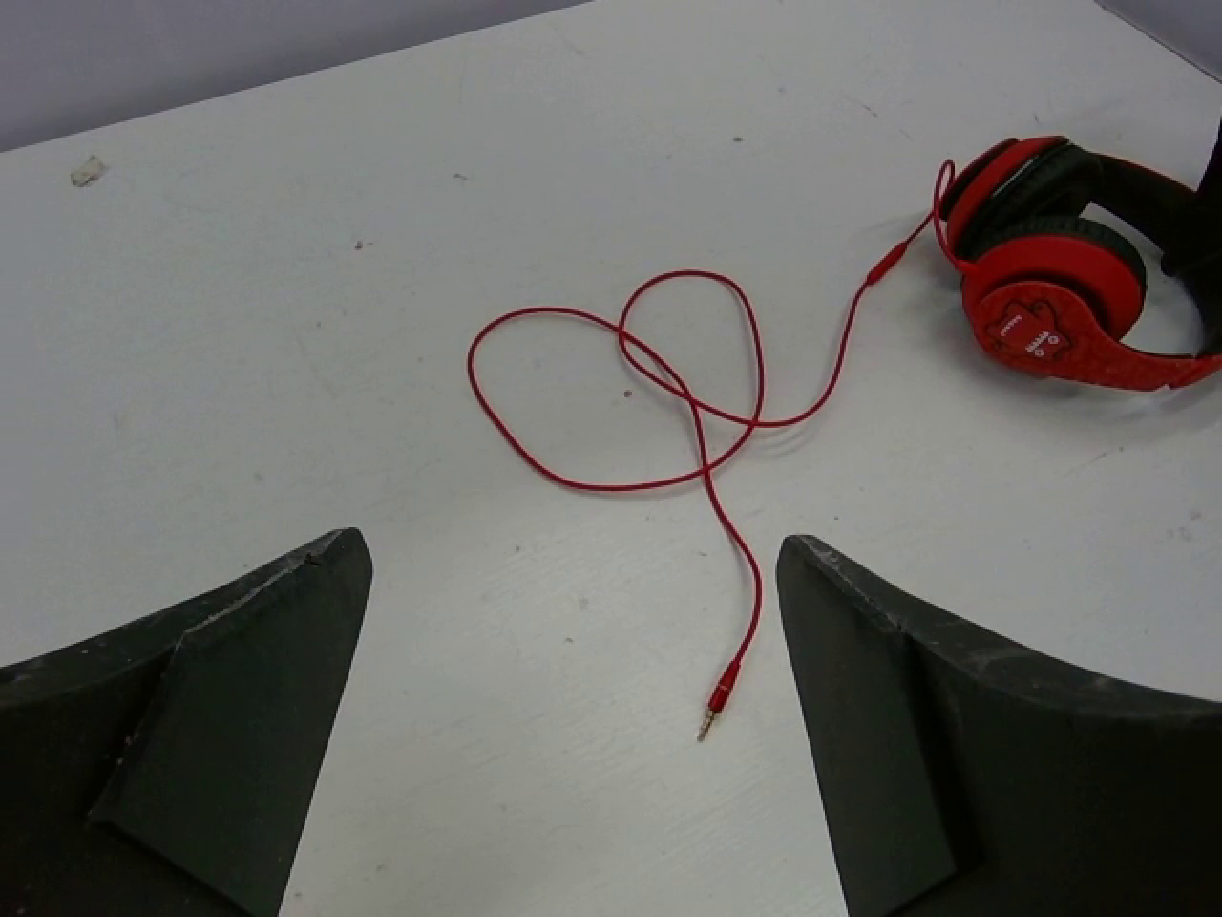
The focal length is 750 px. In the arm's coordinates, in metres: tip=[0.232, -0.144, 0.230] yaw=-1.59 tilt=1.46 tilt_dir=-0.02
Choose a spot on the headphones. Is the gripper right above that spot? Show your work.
Headphones: at (1054, 281)
Where the gripper would land: (574, 770)
Gap right in the image ≈ 0.249 m
Gap up in the image ≈ 0.229 m
Image right, in the arm's axes = (cos(yaw), sin(yaw)) = (cos(-1.59), sin(-1.59)) = (-0.019, -1.000)
Image up, in the arm's axes = (-sin(yaw), cos(yaw)) = (1.000, -0.019)
Move = gap right × image right + gap up × image up = 0.249 × (-0.019, -1.000) + 0.229 × (1.000, -0.019) = (0.224, -0.253) m
New position = tip + move = (0.232, -0.144) + (0.224, -0.253) = (0.456, -0.397) m
Length of the move = √(0.224² + (-0.253)²) = 0.338 m
Lined up (within 0.02 m)? 0.338 ≥ 0.02, so no
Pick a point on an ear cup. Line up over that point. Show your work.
Ear cup: at (1083, 256)
Where the gripper would land: (574, 770)
Gap right in the image ≈ 0.259 m
Gap up in the image ≈ 0.234 m
Image right, in the arm's axes = (cos(yaw), sin(yaw)) = (cos(-1.59), sin(-1.59)) = (-0.019, -1.000)
Image up, in the arm's axes = (-sin(yaw), cos(yaw)) = (1.000, -0.019)
Move = gap right × image right + gap up × image up = 0.259 × (-0.019, -1.000) + 0.234 × (1.000, -0.019) = (0.229, -0.263) m
New position = tip + move = (0.232, -0.144) + (0.229, -0.263) = (0.461, -0.407) m
Length of the move = √(0.229² + (-0.263)²) = 0.349 m
Lined up before the move (within 0.02 m)? 0.349 ≥ 0.02, so no
